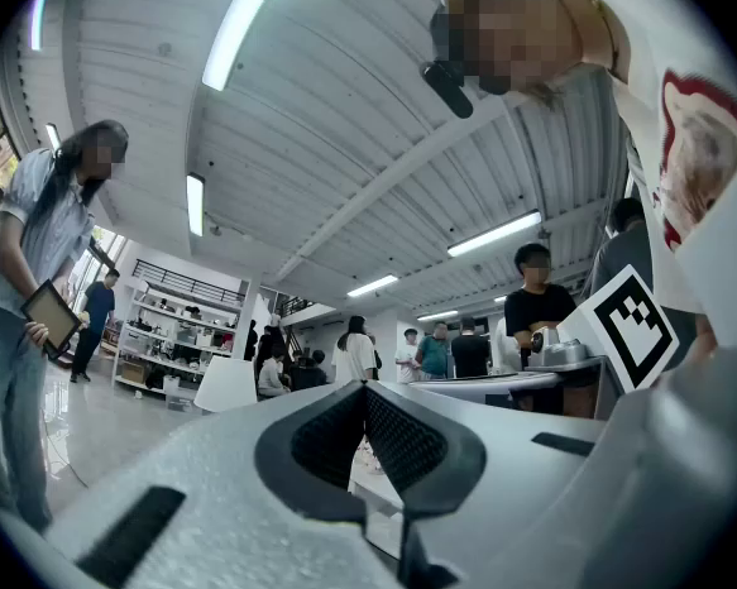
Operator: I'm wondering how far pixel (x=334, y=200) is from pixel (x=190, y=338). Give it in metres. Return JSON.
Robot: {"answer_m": 3.23}
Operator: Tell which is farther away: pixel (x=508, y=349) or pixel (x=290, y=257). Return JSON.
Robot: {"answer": "pixel (x=290, y=257)"}
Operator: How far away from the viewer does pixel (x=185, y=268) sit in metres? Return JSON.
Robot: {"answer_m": 4.41}
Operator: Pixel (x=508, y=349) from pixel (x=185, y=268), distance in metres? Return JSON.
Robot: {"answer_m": 7.78}
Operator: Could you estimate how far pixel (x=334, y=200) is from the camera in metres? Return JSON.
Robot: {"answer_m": 2.24}
